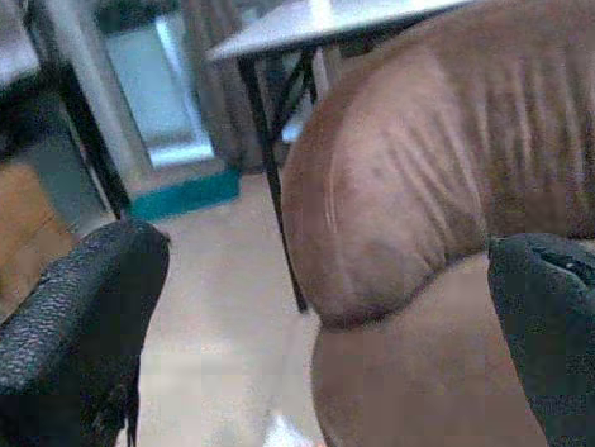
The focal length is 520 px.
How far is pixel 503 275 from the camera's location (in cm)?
9.8

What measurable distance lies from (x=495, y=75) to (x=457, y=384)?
456mm

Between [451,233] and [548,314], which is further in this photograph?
[451,233]

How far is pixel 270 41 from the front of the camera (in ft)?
3.261

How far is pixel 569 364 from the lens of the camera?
2.93 inches

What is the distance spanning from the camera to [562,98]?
2.455 ft

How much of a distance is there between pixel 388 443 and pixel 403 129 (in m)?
0.422

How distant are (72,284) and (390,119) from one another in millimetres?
714

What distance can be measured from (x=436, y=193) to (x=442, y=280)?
137 mm

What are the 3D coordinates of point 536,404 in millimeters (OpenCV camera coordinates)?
(41, 31, 89)

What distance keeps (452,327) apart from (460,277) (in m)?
0.128

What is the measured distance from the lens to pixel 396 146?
74.3cm

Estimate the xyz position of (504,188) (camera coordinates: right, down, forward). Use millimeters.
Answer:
(317, -54, 792)

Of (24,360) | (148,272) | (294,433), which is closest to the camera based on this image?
(24,360)

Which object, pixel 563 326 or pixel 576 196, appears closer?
pixel 563 326

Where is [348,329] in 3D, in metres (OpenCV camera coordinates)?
(0.075, 0.154, 0.751)

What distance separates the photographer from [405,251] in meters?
0.746

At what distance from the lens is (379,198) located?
2.341 feet

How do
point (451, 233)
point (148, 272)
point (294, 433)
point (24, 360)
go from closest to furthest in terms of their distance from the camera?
point (24, 360) → point (148, 272) → point (294, 433) → point (451, 233)

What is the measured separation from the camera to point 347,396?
0.650m

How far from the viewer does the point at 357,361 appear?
2.264 ft

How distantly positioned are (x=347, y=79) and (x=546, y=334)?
2.473ft
